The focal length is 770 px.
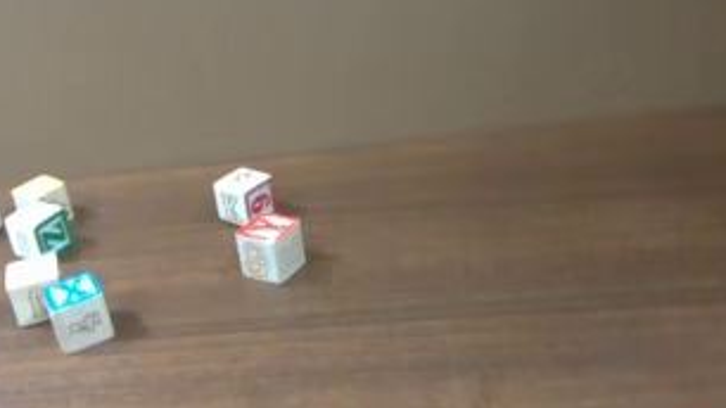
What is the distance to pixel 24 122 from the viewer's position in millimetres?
607

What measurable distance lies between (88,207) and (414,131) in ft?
0.87

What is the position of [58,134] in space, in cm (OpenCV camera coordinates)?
(-25.3, -5.8, 61.4)

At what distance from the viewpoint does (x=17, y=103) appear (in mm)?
599

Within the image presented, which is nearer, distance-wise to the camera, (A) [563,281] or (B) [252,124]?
(A) [563,281]

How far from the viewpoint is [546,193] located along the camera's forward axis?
0.54 m

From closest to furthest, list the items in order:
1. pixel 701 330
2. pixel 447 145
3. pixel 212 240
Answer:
1. pixel 701 330
2. pixel 212 240
3. pixel 447 145

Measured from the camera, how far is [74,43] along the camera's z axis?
578mm

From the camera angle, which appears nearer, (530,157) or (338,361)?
(338,361)

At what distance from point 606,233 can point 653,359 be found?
4.60 inches

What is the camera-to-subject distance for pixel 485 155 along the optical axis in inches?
23.49

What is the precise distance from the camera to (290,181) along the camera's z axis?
591 mm

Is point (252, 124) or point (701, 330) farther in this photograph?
point (252, 124)

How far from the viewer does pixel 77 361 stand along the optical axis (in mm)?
414

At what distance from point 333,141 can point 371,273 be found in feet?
0.64

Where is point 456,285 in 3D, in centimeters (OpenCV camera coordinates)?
(5.2, 4.6, 45.0)

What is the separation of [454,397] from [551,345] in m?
0.06

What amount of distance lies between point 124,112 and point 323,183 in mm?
176

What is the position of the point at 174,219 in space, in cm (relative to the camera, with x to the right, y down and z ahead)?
(-13.8, 1.1, 55.2)

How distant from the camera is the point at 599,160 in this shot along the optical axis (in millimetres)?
571

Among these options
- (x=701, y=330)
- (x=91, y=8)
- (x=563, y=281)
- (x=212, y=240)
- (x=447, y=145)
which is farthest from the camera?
(x=447, y=145)

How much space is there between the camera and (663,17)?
0.60 metres

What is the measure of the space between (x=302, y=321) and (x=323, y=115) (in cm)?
23.5
